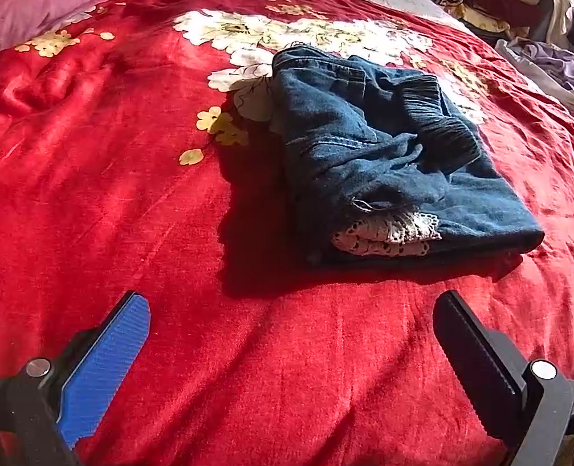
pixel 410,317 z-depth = 191 millimeters.
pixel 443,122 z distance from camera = 208 millimeters.
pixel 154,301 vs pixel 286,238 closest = Pixel 154,301.
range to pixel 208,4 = 412 millimeters.
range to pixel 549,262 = 228 millimeters.
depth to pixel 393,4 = 766 millimeters.
